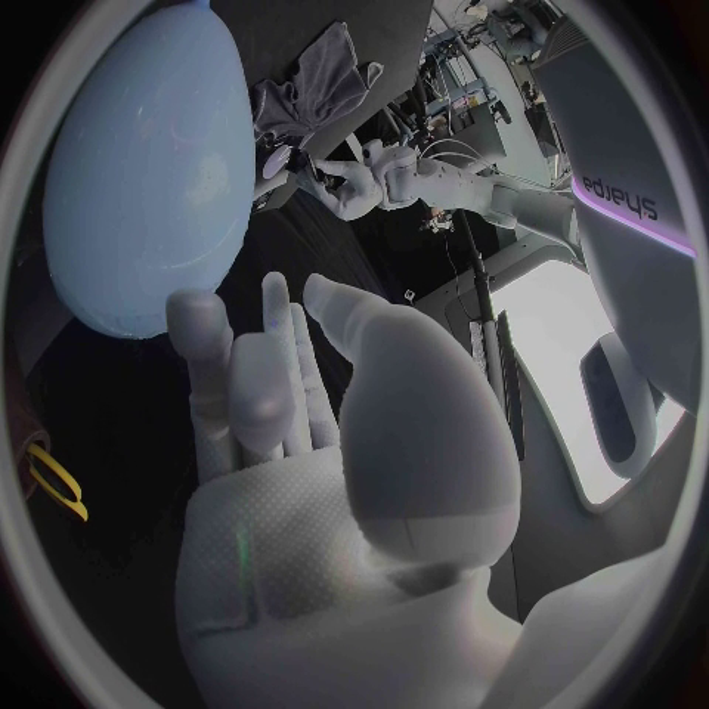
Input: How far back from the lens is the point at [234, 244]?
a) 12 cm b) 6 cm
Output: a
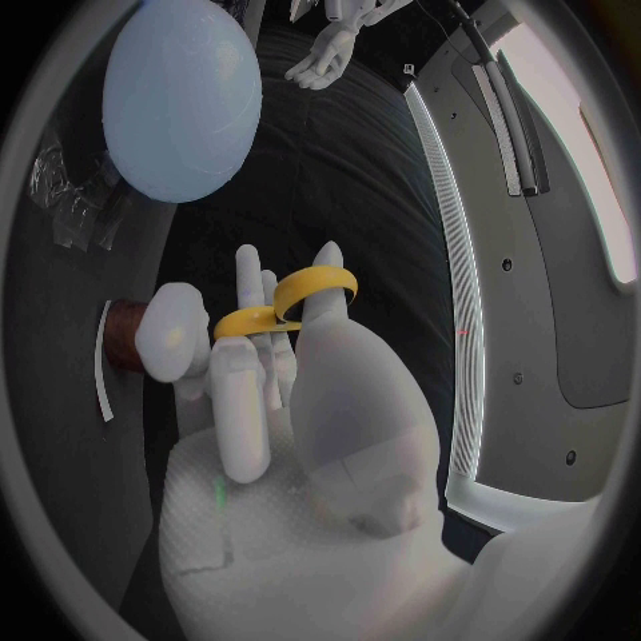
Input: How far back from the lens is the point at [389, 131]?
a) 46 cm b) 126 cm c) 76 cm d) 207 cm
Output: b
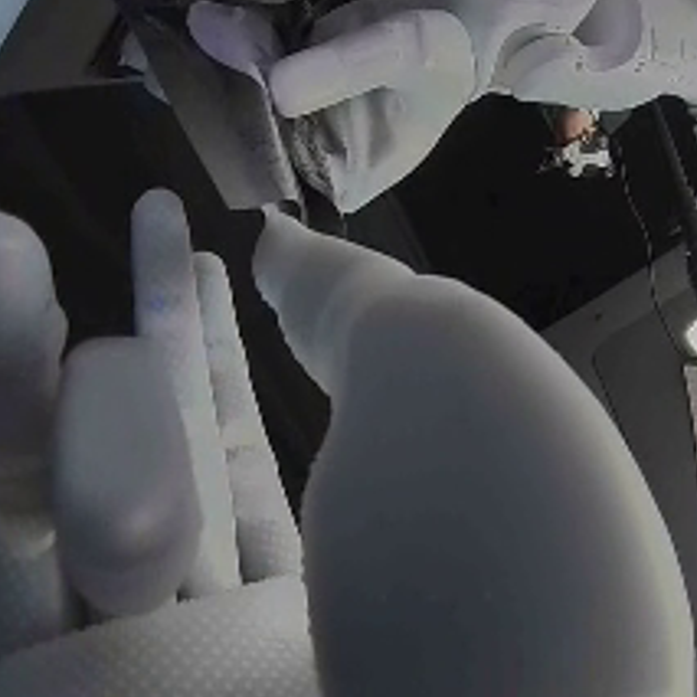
Input: How far back from the lens is the point at [1, 1]?
a) 24 cm b) 8 cm c) 41 cm d) 14 cm
Output: b
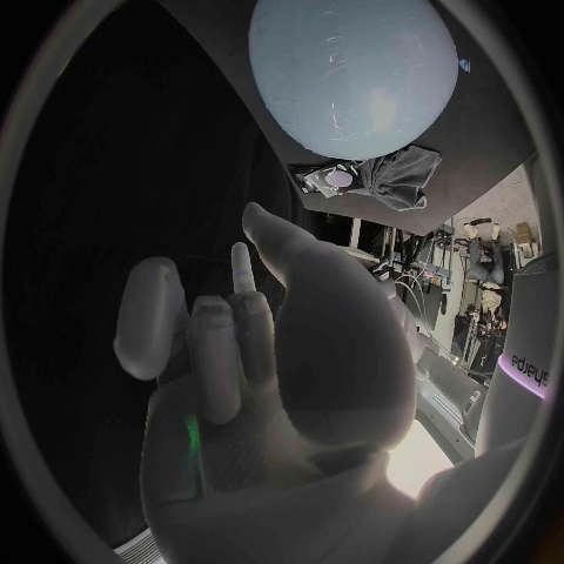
Input: How far back from the lens is the point at [317, 226]?
a) 274 cm b) 538 cm
Output: a
